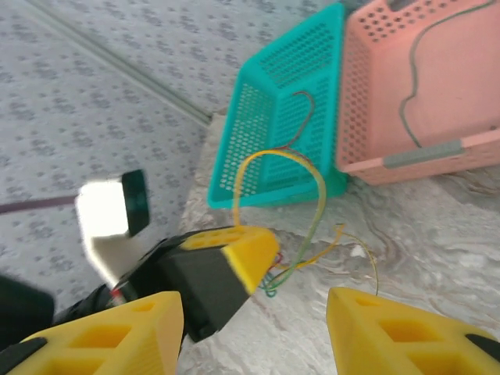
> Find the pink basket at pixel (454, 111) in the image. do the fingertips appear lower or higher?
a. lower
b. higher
a
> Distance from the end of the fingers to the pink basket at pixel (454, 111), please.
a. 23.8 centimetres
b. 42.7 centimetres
b
